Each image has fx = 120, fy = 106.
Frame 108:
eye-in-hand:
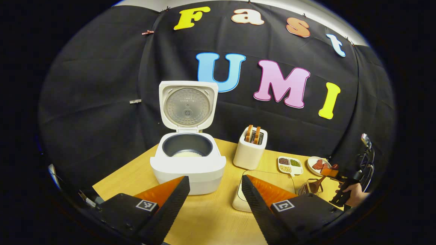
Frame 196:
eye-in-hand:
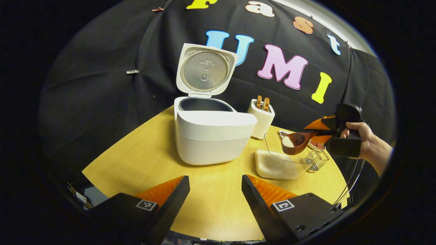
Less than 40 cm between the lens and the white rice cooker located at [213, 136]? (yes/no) Yes.
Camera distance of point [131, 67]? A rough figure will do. Its depth is about 62 cm.
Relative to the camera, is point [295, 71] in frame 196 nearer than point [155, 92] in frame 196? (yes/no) Yes.
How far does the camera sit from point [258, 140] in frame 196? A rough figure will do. Approximately 58 cm.
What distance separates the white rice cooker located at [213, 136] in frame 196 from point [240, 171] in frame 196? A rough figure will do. About 20 cm, straight-line.
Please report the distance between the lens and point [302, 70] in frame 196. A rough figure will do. Looks like 63 cm.
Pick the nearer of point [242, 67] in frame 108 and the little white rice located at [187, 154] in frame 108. Pretty sure it's the little white rice located at [187, 154] in frame 108.
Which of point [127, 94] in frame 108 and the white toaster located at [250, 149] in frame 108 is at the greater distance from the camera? That's point [127, 94] in frame 108.
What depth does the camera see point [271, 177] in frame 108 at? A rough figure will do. The camera is 48 cm from point [271, 177] in frame 108.
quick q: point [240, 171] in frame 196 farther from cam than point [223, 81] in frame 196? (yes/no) No.
